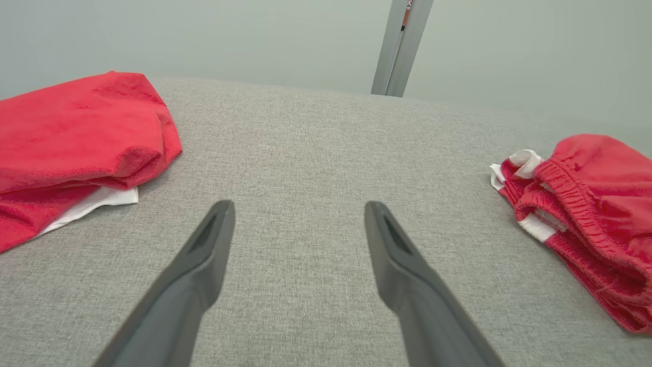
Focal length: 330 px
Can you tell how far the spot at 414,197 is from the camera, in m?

approx. 0.258 m

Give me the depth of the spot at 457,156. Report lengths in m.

approx. 0.316 m

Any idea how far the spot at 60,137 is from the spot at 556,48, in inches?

approx. 34.6 in

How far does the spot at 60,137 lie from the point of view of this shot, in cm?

approx. 19.3 cm

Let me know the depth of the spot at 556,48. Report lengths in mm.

approx. 722 mm

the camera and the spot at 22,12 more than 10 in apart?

yes

